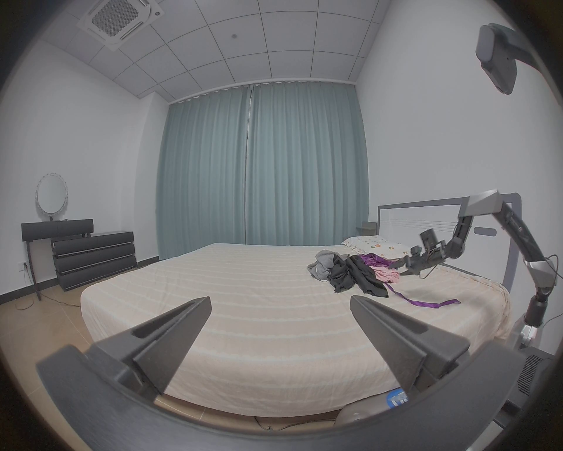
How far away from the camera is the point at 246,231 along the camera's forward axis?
2032mm

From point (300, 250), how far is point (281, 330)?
42.39 inches

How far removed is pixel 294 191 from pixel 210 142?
4.778 ft

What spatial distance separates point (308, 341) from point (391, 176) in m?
1.70

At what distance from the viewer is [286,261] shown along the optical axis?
1084 mm

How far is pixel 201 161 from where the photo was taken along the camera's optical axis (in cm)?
201.1

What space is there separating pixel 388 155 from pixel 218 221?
227.8cm

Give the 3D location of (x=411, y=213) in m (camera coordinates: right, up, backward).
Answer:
(1.117, 0.102, -1.051)

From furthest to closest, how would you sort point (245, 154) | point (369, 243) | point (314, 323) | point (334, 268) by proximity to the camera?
point (245, 154) > point (369, 243) > point (334, 268) > point (314, 323)

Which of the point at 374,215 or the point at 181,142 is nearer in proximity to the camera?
the point at 374,215

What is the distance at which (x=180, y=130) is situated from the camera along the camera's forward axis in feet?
6.60

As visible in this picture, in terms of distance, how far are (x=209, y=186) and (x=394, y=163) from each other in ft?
7.60

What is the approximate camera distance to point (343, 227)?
1957 millimetres

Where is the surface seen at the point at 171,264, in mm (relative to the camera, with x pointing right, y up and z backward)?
(-751, -270, -886)

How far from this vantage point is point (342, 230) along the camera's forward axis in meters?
1.96

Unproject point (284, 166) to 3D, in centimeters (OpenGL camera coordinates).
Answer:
(5.1, 78.2, -194.2)

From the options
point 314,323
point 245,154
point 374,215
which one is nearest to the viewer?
point 314,323

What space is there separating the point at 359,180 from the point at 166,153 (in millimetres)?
3080

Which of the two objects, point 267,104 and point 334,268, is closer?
point 334,268

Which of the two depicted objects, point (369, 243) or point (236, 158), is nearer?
point (369, 243)

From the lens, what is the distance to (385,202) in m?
1.50

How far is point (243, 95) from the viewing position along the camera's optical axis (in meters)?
1.91

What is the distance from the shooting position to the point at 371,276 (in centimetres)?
67.4
